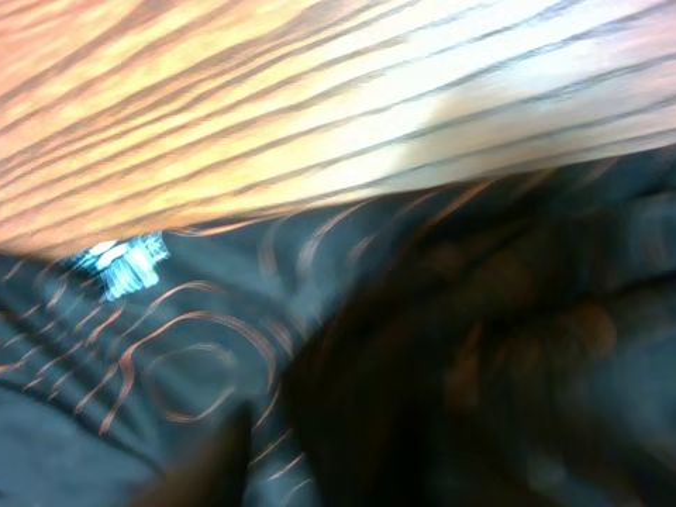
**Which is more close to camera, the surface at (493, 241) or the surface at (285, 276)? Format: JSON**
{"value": "surface at (493, 241)"}

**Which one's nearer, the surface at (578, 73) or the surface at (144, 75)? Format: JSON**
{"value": "surface at (578, 73)"}

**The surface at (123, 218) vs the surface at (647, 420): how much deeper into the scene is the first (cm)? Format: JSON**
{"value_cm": 4.4}

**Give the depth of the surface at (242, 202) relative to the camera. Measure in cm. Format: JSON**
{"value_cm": 15.1}

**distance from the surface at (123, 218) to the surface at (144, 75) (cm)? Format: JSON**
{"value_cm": 5.1}

